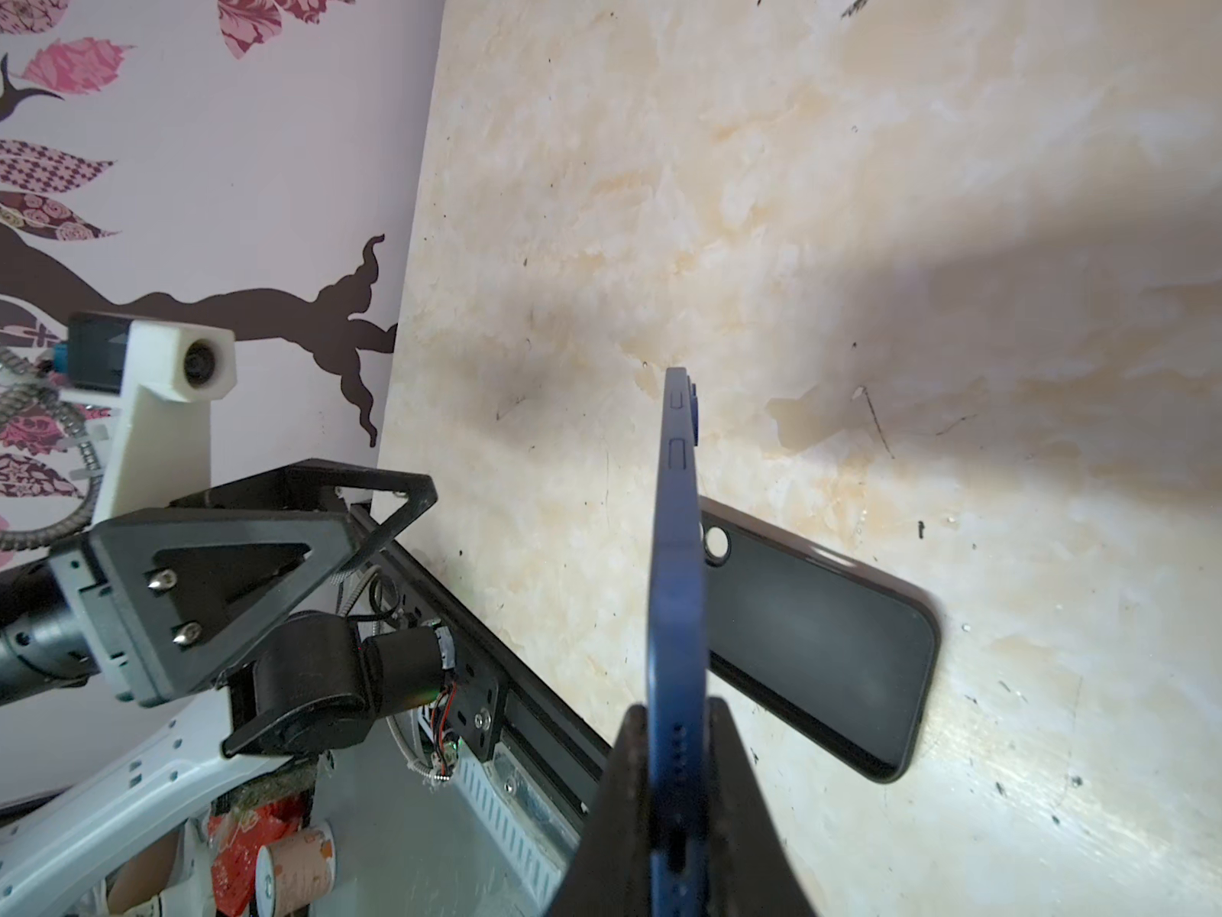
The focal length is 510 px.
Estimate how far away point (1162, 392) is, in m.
0.171
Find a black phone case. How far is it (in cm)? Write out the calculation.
Position in the image: (825, 635)
Edges: (771, 713), (838, 553)
Size in pixels = sqrt((838 - 771)**2 + (713 - 553)**2) = 173 px
True size ~ 8.2 cm
Depth = focal length * true size / size in pixels = 510 * 8.2 / 173 = 24.2 cm
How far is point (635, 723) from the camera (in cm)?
8.5
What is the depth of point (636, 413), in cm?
33.7
